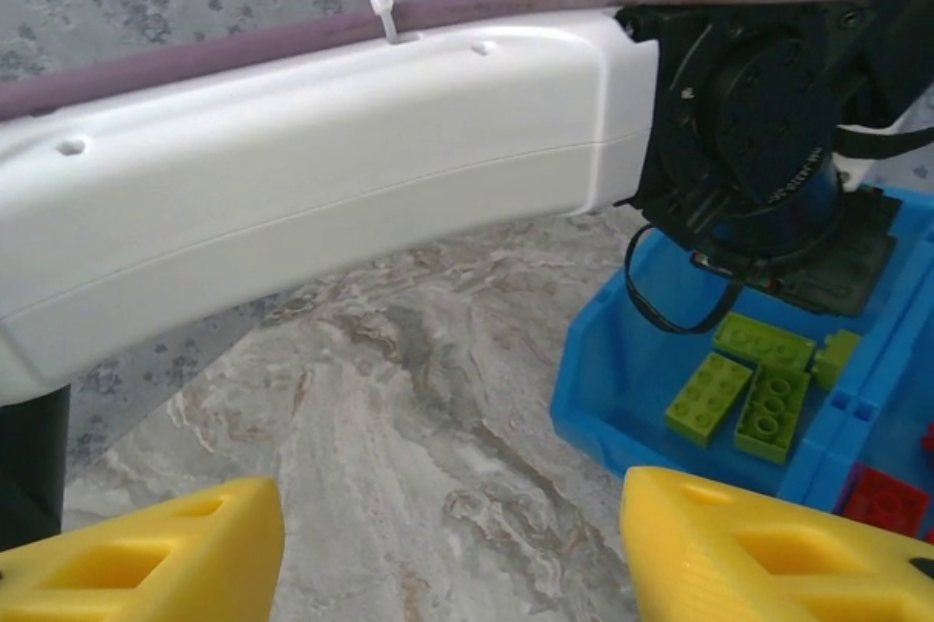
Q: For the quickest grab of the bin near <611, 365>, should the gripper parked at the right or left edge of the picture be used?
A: right
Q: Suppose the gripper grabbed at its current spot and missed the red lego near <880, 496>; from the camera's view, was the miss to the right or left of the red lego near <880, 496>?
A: left
